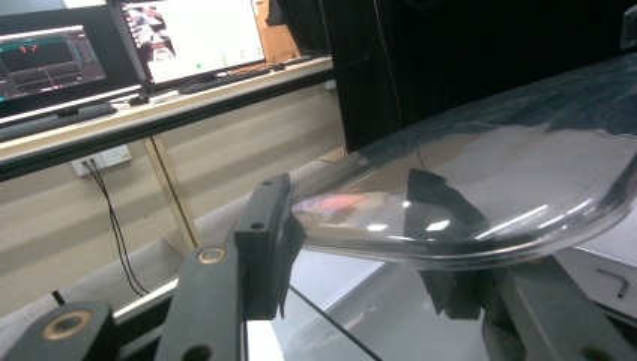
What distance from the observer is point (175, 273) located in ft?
4.804

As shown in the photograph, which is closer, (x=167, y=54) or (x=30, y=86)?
(x=30, y=86)

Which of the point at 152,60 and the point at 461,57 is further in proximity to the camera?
the point at 152,60

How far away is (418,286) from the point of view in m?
0.254

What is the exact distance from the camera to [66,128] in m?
1.096

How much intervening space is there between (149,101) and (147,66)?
18.8 cm

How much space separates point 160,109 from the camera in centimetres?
117.3

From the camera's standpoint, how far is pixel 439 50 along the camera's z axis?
131.1cm

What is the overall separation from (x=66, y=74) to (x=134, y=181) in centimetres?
53.9

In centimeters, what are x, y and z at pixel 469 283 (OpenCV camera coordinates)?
(3.6, 2.4, 7.7)

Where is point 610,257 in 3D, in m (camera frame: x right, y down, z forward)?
(0.221, 0.058, 0.246)

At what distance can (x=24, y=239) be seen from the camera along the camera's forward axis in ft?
3.376

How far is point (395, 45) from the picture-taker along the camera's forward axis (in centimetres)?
132.1

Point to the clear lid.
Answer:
(513, 167)

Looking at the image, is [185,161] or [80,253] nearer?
[80,253]

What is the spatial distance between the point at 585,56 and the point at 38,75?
1904 mm

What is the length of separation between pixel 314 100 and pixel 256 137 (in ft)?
1.236

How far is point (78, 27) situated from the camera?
50.22 inches
